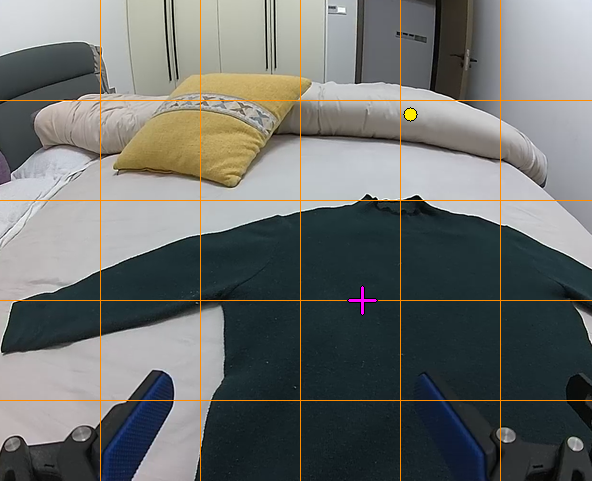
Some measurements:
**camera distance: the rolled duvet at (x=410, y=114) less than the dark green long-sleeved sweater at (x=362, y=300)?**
No.

